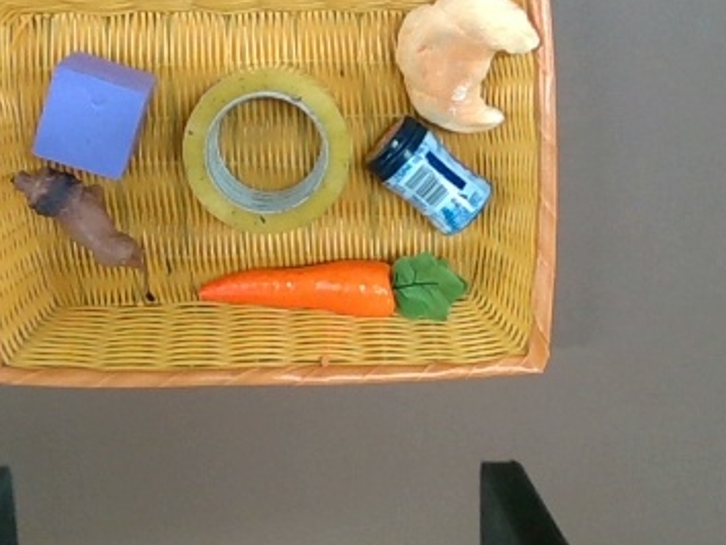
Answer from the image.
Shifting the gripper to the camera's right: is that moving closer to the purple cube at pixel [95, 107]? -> no
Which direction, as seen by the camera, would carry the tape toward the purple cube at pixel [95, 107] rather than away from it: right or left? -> left
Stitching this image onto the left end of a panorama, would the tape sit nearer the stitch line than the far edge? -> no
